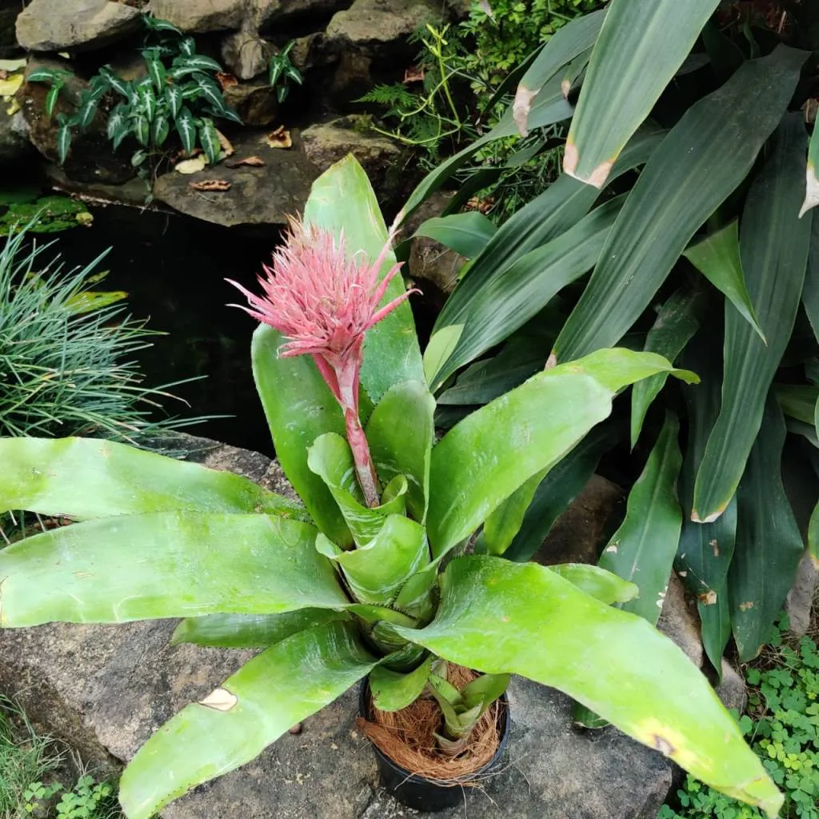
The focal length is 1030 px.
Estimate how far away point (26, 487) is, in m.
0.911
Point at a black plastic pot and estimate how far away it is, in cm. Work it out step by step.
Location: (422, 785)
Edges: (378, 766), (497, 766)
Size in the image = 497 − 378 = 119 px
Real size ≈ 12.4 cm
Depth = focal length × real size / size in the image = 1030 × 12.4 / 119 = 107.3 cm
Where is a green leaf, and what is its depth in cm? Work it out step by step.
Location: (773, 309)
Edges: (714, 519), (799, 116)
Size in the image = √((799 − 714)² + (519 − 116)²) = 412 px
Real size ≈ 45.0 cm
Depth = focal length × real size / size in the image = 1030 × 45.0 / 412 = 112.5 cm
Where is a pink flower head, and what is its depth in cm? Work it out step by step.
Location: (326, 315)
Edges: (297, 219), (373, 505)
Size in the image = √((373 − 297)² + (505 − 219)²) = 296 px
Real size ≈ 24.3 cm
Depth = focal length × real size / size in the image = 1030 × 24.3 / 296 = 84.6 cm
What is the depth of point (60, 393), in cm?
143.2
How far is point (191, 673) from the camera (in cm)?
122.1
